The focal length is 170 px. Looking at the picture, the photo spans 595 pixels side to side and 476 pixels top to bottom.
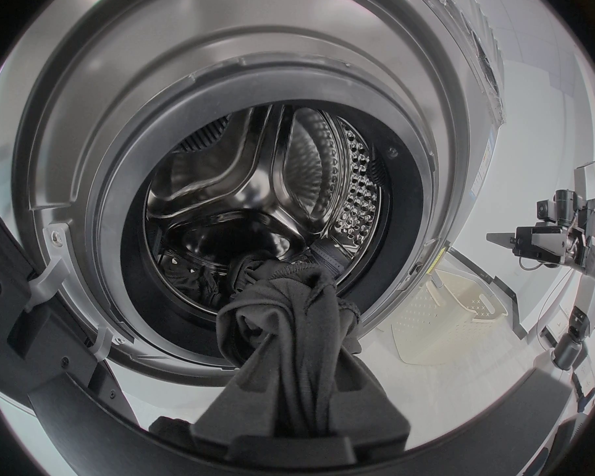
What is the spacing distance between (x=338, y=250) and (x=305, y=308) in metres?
0.388

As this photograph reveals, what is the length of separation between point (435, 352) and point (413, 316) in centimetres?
17.1

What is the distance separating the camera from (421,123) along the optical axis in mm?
96

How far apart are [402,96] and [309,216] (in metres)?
0.410

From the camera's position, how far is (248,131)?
30.1 centimetres

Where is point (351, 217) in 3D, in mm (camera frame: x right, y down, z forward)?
(147, -56, 455)

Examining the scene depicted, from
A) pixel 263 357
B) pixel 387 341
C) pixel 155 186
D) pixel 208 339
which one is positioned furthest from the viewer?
pixel 387 341

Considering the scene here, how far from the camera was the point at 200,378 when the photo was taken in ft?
0.590

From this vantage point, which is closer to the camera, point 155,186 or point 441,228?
point 441,228

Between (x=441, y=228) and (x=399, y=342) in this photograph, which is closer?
(x=441, y=228)

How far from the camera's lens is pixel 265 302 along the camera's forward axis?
8.2 centimetres

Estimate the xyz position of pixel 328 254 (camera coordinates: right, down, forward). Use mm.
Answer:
(80, 43, 439)

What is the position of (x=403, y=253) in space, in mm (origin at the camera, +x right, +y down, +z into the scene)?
(139, 21, 201)

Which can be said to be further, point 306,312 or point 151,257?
point 151,257

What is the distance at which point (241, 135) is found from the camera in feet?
0.983

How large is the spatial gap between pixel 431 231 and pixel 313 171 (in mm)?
318

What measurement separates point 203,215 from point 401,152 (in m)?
0.381

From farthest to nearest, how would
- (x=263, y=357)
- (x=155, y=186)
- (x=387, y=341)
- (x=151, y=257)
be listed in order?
1. (x=387, y=341)
2. (x=155, y=186)
3. (x=151, y=257)
4. (x=263, y=357)

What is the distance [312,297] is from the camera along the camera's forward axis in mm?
80

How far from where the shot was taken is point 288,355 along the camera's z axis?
0.064m

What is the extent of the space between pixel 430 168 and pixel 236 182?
1.074 feet

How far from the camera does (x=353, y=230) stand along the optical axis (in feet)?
1.458

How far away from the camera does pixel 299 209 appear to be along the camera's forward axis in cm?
45.5
